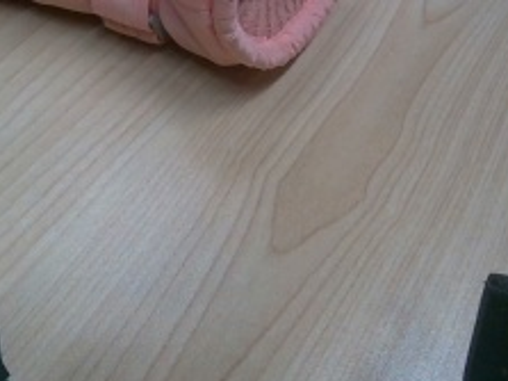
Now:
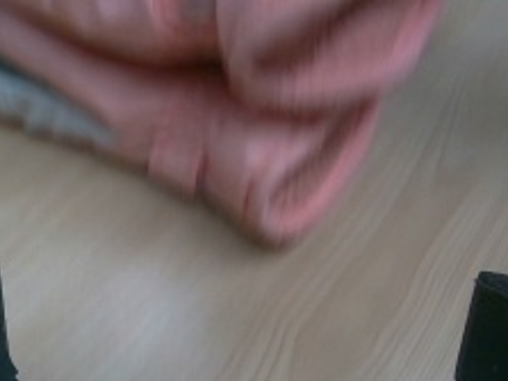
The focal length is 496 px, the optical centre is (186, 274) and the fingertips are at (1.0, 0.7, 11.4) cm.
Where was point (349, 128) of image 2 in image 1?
out of view
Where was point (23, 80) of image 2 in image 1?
out of view
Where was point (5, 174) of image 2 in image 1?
out of view
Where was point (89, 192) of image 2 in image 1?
[31, 50]
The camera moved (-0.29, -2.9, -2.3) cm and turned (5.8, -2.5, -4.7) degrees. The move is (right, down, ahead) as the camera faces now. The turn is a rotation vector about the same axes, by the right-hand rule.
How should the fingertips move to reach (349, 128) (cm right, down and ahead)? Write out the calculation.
Same point in image 1: out of view, so can't triangulate
Estimated depth: about 19.1 cm
Right of the camera = (x - centre x) * depth / focal length = (349 - 186) * 19.1 / 496 = 6.3 cm
Down from the camera = (y - centre y) * depth / focal length = (128 - 274) * 19.1 / 496 = -5.6 cm
From the fingertips = (right, down, depth) - fingertips = (6.3, -5.6, 19.1) - (1.0, 0.7, 11.4) = (5.3, -6.3, 7.7) cm
If I closed now, would that point be between the fingertips? no
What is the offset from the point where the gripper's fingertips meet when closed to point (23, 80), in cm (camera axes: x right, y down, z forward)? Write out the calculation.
Same point in image 1: out of view, so can't triangulate
Estimated depth: about 21.4 cm
Right of the camera = (x - centre x) * depth / focal length = (23 - 186) * 21.4 / 496 = -7.0 cm
Down from the camera = (y - centre y) * depth / focal length = (80 - 274) * 21.4 / 496 = -8.4 cm
From the fingertips = (right, down, depth) - fingertips = (-7.0, -8.4, 21.4) - (1.0, 0.7, 11.4) = (-8.0, -9.1, 10.0) cm
If I closed now, would that point be between the fingertips? no
